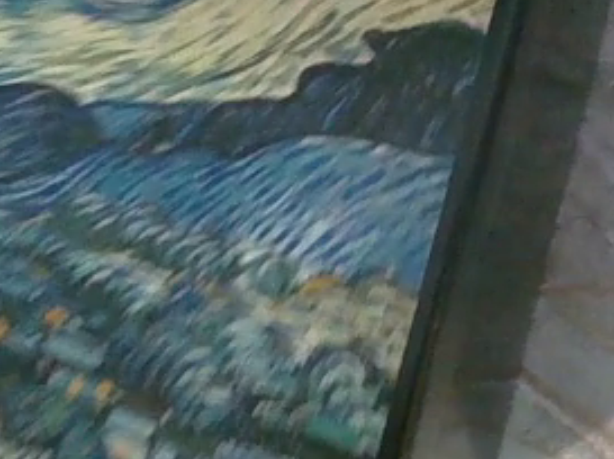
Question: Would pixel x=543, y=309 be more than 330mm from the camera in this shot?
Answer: No

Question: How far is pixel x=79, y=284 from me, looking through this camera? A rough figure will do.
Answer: 151mm

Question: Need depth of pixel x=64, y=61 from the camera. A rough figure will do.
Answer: 158mm

